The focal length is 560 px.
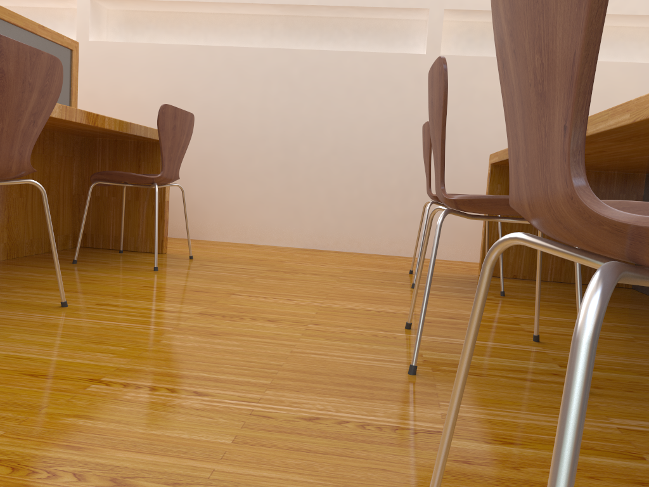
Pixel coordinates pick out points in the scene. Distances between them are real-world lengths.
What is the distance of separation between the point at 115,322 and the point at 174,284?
579 mm

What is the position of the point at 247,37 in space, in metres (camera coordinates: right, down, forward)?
(-0.50, -1.34, 3.65)

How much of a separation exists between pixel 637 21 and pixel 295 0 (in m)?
2.01

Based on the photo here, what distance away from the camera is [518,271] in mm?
2798

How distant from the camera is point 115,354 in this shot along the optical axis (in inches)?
48.1

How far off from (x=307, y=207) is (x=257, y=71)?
34.9 inches

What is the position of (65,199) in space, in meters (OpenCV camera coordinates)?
(-1.26, -0.21, 2.73)

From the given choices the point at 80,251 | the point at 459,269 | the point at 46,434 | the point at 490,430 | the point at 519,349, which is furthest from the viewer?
the point at 459,269

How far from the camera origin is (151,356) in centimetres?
123

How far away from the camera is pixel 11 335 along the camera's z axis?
51.6 inches

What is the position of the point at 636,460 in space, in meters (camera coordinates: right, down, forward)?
(0.49, 0.34, 0.88)

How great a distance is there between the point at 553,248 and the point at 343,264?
7.87ft

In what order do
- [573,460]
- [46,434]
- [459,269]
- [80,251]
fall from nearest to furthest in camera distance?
[573,460] < [46,434] < [80,251] < [459,269]

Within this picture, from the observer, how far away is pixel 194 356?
124 centimetres

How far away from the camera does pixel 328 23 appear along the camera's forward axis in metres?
3.58

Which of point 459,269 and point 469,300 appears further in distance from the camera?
point 459,269

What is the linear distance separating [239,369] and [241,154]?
8.17 ft

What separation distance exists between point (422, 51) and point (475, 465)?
3127 millimetres

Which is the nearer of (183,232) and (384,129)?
(384,129)

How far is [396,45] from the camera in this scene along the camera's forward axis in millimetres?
3543

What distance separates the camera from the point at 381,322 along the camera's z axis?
169cm

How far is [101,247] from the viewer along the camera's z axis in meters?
2.87

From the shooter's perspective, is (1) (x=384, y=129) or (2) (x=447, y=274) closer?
(2) (x=447, y=274)
